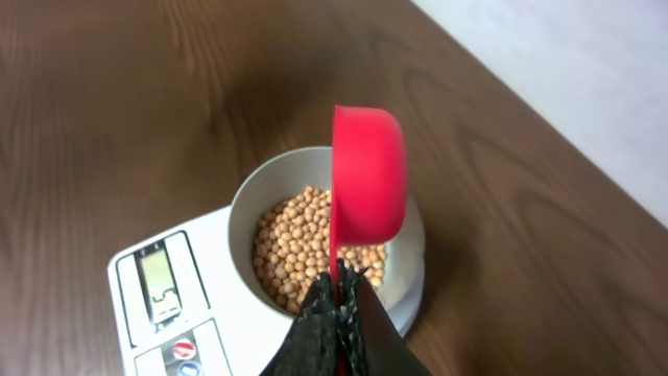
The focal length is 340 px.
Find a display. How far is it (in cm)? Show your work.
Position in the image: (163, 303)
Edge pixels: (144, 287), (173, 280)
Apparent size = √((173 - 144)² + (287 - 280)²) = 30 px
Real size ≈ 2.2 cm
Distance from the camera = focal length × real size / apparent size = 340 × 2.2 / 30 = 24.9 cm
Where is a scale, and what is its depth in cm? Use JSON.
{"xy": [198, 329], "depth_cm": 22.8}
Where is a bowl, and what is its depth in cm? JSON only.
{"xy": [295, 170], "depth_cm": 24.5}
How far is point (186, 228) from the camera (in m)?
0.268
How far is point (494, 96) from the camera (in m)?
0.416
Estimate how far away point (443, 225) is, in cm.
31.1
